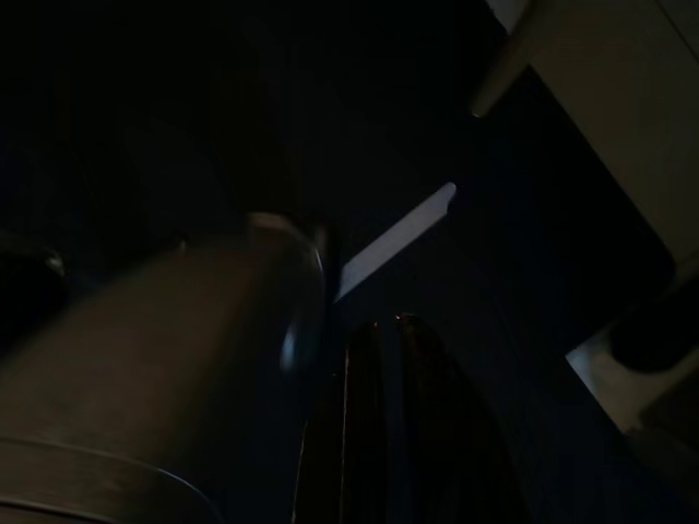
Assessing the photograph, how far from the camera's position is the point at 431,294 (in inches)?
24.71

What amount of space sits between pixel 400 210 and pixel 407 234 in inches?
1.40

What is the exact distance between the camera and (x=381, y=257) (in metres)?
0.628

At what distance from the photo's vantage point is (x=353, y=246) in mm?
627

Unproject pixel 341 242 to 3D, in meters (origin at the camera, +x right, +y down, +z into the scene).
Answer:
(-0.011, -0.021, 0.628)

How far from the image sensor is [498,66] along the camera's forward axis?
532mm

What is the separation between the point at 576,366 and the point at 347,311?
335 mm

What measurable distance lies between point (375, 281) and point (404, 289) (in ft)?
0.144

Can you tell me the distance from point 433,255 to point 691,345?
0.380m

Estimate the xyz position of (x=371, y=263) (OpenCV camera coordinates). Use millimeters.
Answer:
(33, 8, 628)

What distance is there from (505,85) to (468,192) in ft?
0.476

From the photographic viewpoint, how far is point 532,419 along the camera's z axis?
0.630 m

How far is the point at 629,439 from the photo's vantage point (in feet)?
2.064

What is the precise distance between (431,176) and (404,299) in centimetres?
17.8

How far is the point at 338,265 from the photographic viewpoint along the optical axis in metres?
0.630

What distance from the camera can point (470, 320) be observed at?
62.6 centimetres

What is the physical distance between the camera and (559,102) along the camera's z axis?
0.594 m

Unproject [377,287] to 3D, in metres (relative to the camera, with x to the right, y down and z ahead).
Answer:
(0.040, 0.043, 0.629)
